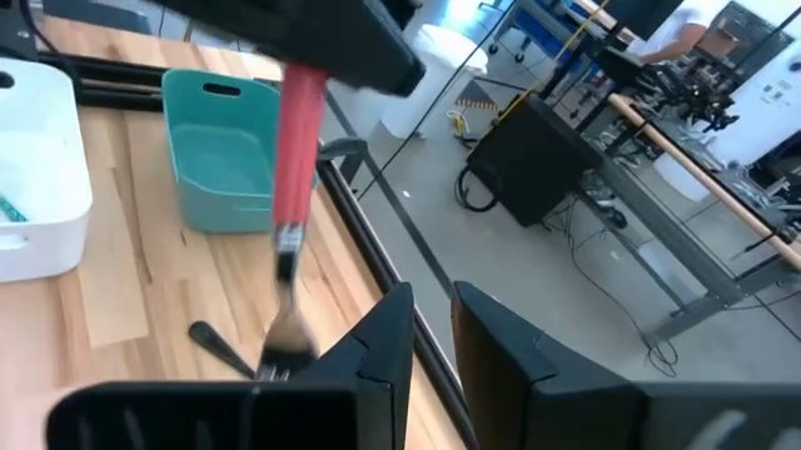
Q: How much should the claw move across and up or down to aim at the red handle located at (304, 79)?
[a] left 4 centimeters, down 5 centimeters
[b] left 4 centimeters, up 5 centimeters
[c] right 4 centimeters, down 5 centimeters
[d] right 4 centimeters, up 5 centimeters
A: b
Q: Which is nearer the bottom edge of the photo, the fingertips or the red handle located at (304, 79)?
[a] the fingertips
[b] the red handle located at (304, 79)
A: a
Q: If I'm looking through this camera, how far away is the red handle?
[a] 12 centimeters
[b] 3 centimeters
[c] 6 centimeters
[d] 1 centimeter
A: a
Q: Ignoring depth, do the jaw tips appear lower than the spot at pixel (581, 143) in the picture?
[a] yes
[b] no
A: a
